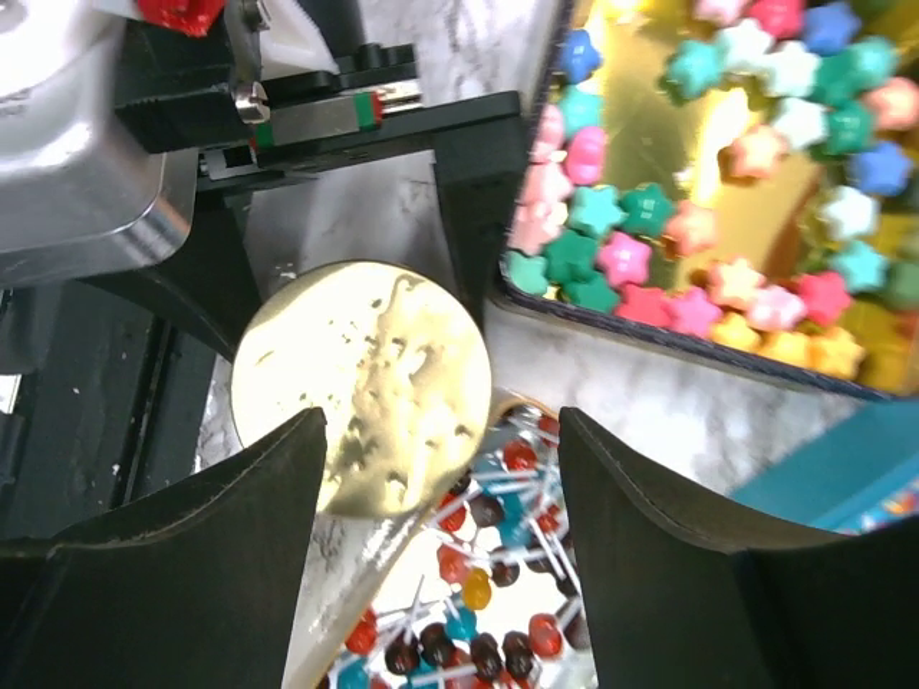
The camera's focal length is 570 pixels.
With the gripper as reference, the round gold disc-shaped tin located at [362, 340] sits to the left.
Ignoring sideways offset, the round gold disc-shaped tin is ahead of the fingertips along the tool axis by 3.5 cm.
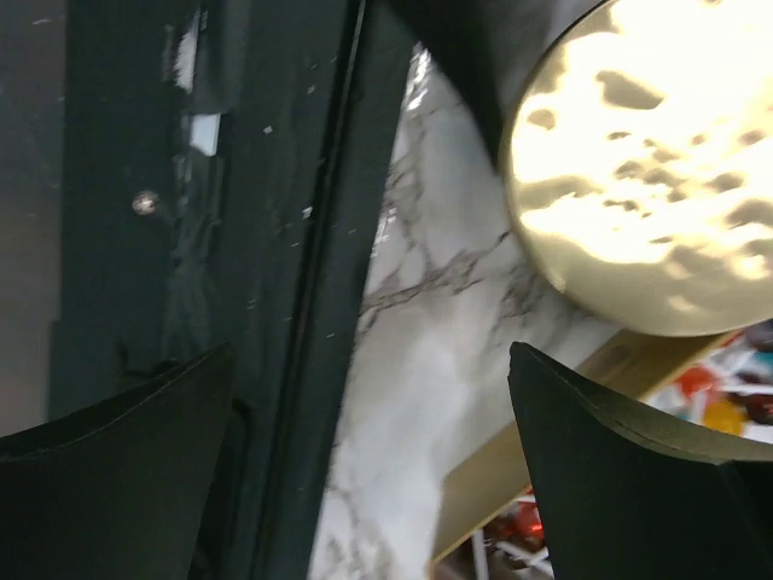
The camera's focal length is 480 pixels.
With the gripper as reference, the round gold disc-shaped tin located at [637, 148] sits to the right.
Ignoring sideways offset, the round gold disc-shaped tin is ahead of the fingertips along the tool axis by 1.2 cm.
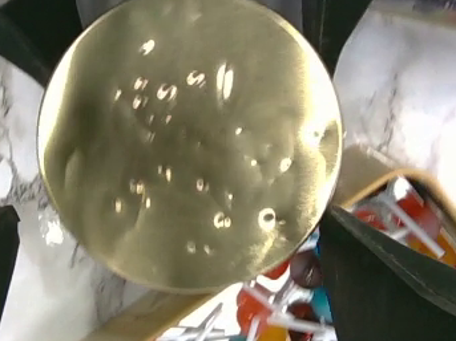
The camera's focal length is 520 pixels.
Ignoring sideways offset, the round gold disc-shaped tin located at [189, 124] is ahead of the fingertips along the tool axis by 1.2 cm.
